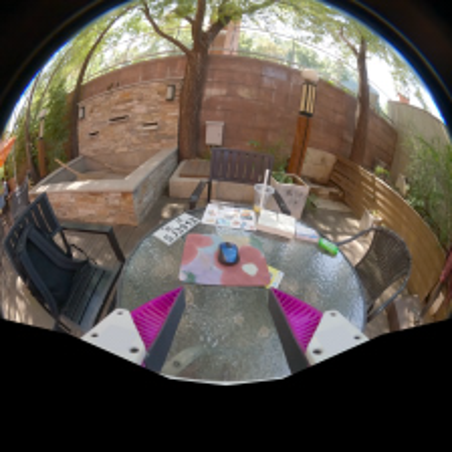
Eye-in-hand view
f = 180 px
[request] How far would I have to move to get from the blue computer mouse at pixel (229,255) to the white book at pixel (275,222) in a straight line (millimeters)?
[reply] Approx. 263 mm.
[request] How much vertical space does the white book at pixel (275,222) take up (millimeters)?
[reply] Approx. 34 mm.
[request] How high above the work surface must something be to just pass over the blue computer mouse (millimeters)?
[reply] Approx. 32 mm.
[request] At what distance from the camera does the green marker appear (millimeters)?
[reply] Approx. 606 mm.
